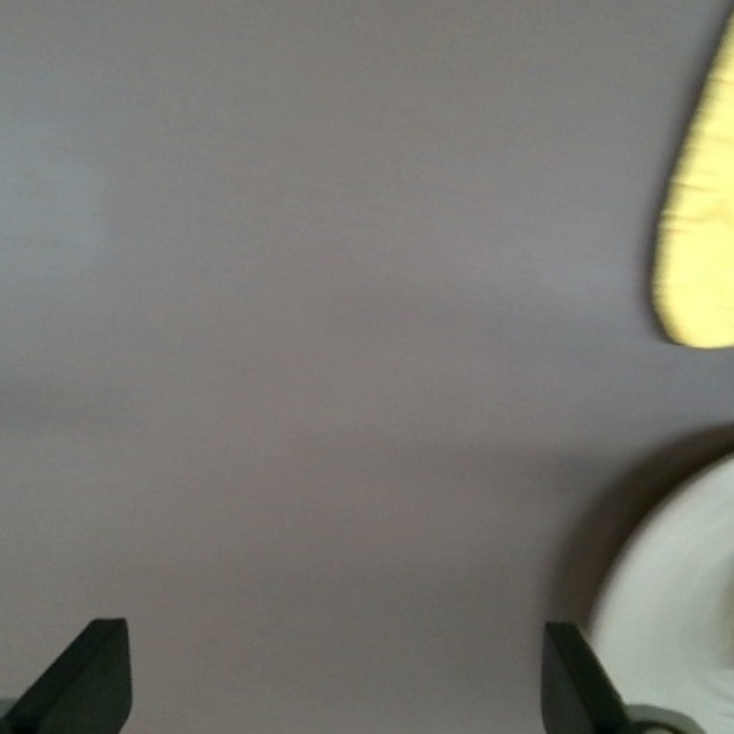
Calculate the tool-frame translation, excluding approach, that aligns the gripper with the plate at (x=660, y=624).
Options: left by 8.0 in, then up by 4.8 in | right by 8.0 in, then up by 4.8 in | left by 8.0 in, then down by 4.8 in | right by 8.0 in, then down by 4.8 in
right by 8.0 in, then down by 4.8 in
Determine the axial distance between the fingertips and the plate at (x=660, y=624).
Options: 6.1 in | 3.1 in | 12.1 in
12.1 in
